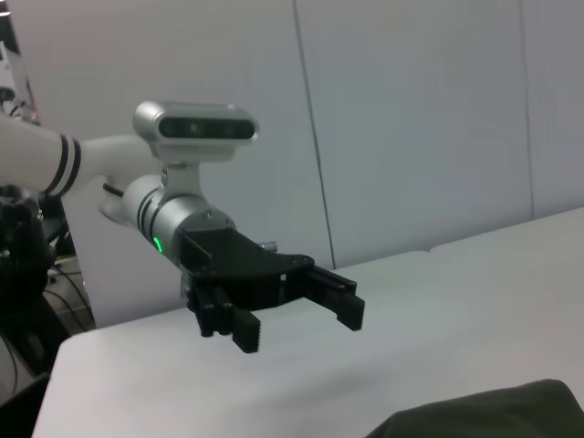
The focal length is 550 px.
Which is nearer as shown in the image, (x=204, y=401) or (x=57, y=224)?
(x=204, y=401)

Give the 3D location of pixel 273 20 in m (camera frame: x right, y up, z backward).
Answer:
(-0.036, 0.295, -0.819)

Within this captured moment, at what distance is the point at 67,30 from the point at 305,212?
0.433m

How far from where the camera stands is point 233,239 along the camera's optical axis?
463mm

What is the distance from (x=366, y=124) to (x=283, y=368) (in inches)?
17.19

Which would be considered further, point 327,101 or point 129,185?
point 327,101

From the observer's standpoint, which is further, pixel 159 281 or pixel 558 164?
pixel 558 164

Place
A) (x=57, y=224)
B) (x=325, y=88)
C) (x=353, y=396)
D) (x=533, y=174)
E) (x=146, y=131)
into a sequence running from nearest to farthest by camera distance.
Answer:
(x=146, y=131)
(x=353, y=396)
(x=325, y=88)
(x=533, y=174)
(x=57, y=224)

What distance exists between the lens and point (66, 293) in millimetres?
2241

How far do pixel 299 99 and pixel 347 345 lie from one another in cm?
39.6

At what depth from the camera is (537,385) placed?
0.505 meters

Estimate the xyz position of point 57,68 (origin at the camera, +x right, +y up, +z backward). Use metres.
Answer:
(-0.330, 0.209, -0.768)

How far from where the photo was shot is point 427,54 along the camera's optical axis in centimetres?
89.0

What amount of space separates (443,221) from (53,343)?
1591 millimetres

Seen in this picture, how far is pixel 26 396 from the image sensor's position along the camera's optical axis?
699 mm

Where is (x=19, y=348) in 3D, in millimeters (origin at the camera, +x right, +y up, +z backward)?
(-938, -430, -1885)

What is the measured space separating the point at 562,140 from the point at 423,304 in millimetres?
476

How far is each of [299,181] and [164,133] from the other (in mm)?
453

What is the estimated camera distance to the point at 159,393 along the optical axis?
0.619 metres

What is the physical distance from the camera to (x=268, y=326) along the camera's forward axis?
0.743m

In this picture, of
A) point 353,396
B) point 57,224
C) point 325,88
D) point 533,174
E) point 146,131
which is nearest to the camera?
point 146,131

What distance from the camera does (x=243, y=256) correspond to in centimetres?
43.2

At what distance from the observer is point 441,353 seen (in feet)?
1.980
